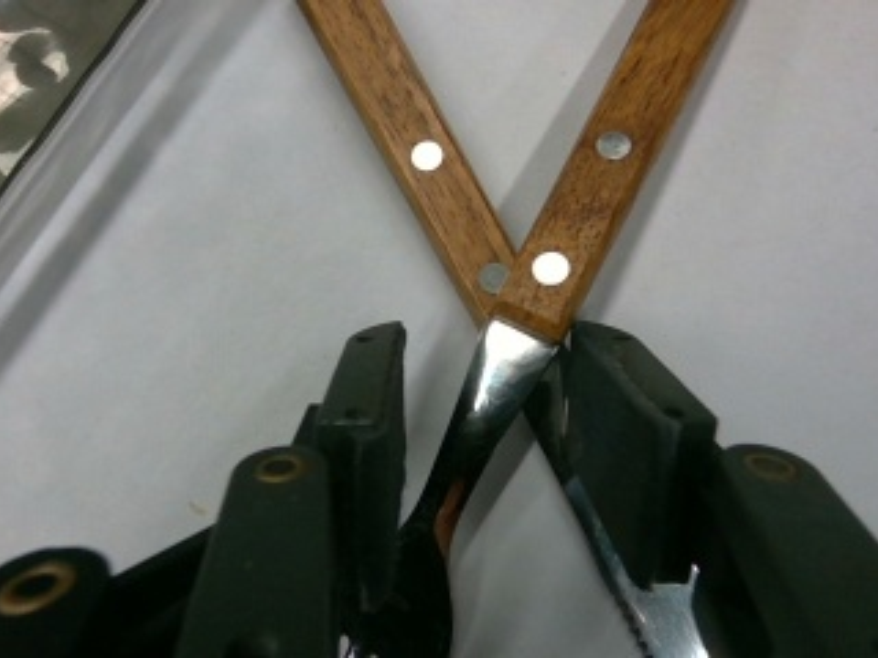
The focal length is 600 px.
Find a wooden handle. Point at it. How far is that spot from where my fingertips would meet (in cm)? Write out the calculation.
Where the fingertips would meet: at (489, 369), depth ≈ 11.4 cm
Wooden handle: at (670, 42), depth ≈ 11.3 cm
Ahead = object depth - fingertip depth = 11.3 - 11.4 = -0.1 cm
Right of the fingertips ≈ 3.5 cm
Down from the fingertips ≈ -6.3 cm
Straight-line distance = √(ahead² + right² + down²) = √((-0.1)² + 3.5² + (-6.3)²) = 7.2 cm
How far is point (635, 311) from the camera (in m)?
0.117
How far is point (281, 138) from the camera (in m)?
0.133
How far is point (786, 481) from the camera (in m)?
0.064
